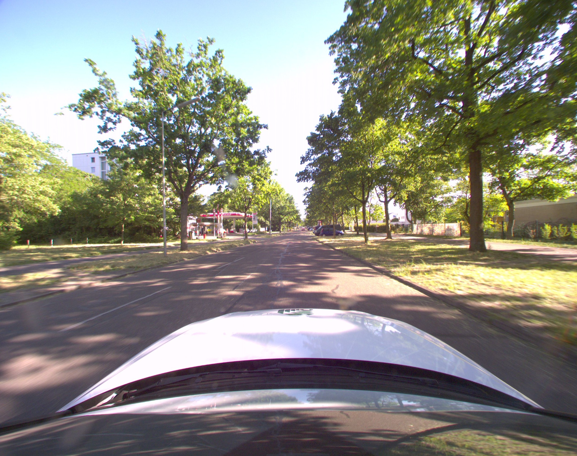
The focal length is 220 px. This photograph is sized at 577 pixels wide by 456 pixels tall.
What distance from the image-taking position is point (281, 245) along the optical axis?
2019cm

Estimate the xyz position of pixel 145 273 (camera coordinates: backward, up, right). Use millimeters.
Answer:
(-9103, -1952, -6196)

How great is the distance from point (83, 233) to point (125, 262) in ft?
109

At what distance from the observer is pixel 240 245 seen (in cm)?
2300

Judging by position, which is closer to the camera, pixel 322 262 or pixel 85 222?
pixel 322 262

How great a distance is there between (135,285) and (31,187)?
27061 mm

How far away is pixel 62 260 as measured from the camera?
1277 cm

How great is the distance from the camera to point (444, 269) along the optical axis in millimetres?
6991

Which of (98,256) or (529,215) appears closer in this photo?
(98,256)

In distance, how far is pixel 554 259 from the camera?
333 inches

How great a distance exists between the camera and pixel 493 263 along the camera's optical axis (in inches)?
323

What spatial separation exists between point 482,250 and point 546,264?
247cm

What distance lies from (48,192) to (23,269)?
19847 mm

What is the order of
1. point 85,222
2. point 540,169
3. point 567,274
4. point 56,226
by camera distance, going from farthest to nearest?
1. point 56,226
2. point 85,222
3. point 540,169
4. point 567,274

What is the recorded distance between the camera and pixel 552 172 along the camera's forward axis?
16.0 metres

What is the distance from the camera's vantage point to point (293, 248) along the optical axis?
16175mm

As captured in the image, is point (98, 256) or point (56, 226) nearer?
point (98, 256)

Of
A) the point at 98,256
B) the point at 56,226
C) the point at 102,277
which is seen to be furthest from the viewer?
the point at 56,226

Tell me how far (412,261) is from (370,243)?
9835 mm

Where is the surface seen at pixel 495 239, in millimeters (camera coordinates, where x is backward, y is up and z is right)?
(-17076, -991, 16024)

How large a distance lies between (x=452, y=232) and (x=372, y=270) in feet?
70.5

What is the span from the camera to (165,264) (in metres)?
11.2

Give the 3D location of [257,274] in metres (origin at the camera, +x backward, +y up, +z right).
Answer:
(-7.13, -1.57, -1.17)
